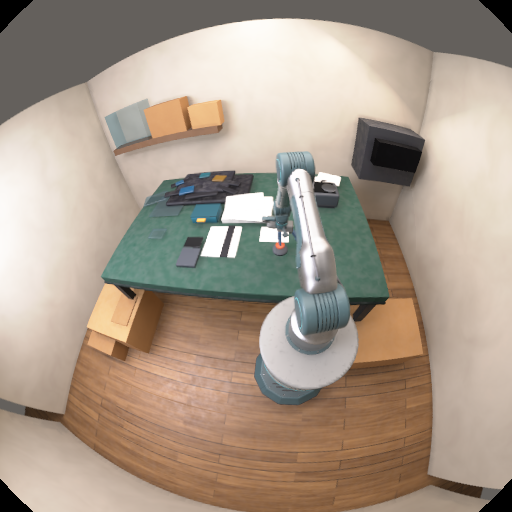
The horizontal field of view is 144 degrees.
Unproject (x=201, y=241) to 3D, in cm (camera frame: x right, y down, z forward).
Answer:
(-34.8, -9.3, 127.3)

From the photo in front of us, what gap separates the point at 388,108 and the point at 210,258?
6.769 ft

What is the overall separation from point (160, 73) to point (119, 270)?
1833 millimetres

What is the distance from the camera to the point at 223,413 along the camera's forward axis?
121.8cm

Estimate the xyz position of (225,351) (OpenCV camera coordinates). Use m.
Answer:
(-0.251, 0.787, 1.546)

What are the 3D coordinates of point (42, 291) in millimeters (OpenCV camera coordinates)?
(-2002, 333, 1140)

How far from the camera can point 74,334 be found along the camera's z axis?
58.33 inches

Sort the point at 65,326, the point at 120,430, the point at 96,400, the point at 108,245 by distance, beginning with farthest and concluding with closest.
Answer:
the point at 108,245, the point at 65,326, the point at 96,400, the point at 120,430

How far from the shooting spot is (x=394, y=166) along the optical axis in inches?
54.60

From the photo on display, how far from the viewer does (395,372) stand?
123.7 centimetres

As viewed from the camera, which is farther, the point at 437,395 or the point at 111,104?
the point at 111,104

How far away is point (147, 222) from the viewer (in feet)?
4.982

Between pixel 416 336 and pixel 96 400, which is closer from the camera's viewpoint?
pixel 416 336

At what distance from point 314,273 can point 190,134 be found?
1809mm

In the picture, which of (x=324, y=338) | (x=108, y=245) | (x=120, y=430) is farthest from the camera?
(x=108, y=245)

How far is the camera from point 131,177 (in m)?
2.242

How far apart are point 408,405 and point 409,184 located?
2.051 meters

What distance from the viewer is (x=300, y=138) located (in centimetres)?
173.1

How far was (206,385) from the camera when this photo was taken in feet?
4.487

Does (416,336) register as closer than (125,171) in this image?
Yes

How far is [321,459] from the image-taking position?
90.5 centimetres

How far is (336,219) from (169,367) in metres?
1.785

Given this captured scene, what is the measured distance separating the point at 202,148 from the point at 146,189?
1.061 meters
